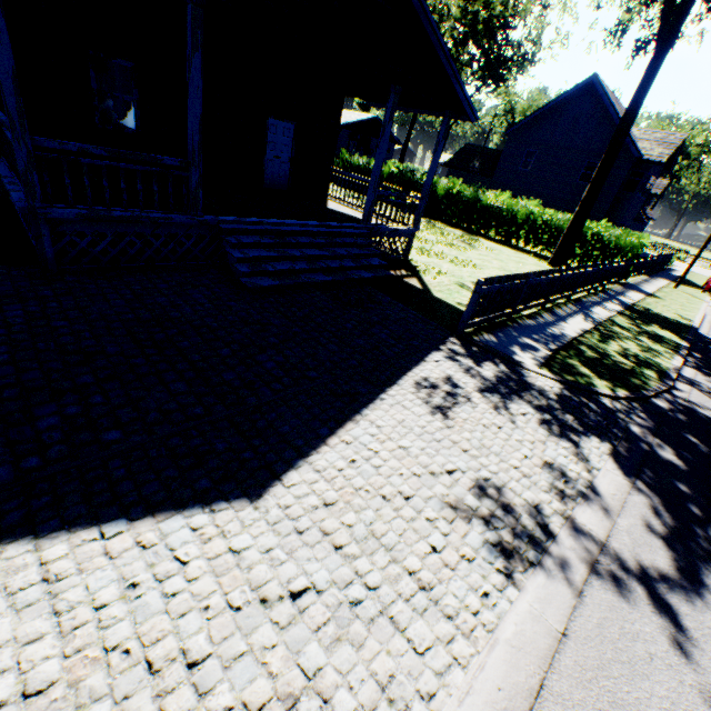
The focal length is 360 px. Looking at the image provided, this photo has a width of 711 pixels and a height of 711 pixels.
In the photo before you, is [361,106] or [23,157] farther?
[361,106]

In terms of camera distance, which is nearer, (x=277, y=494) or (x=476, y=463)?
(x=277, y=494)

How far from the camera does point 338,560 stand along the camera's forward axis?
2906 millimetres

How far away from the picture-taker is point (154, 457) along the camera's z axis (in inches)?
136

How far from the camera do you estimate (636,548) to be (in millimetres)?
3758

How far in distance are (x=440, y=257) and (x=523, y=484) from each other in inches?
453

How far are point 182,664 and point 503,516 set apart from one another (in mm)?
3039

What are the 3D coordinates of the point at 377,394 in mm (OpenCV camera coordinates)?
(312, 567, 5113)

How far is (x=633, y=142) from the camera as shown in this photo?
25.2 metres

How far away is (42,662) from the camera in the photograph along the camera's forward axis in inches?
80.6

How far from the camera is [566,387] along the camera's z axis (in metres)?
6.60

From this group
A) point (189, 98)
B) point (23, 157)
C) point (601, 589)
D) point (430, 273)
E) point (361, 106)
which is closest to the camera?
point (601, 589)

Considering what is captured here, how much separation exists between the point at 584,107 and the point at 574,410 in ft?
106

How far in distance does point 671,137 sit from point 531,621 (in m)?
36.2

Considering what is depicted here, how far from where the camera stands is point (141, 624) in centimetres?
229

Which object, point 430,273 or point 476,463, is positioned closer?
point 476,463

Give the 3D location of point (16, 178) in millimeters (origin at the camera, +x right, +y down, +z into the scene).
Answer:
(-6306, -3292, 6605)

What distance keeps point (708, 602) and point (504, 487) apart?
1.98 meters

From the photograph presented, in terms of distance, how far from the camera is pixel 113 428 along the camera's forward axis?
3.64 meters

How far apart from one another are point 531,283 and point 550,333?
1438 mm

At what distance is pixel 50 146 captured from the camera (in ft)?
17.6

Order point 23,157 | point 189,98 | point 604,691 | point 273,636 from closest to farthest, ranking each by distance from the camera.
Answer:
point 273,636
point 604,691
point 23,157
point 189,98

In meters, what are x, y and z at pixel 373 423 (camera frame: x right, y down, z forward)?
(0.23, 0.87, 4.53)
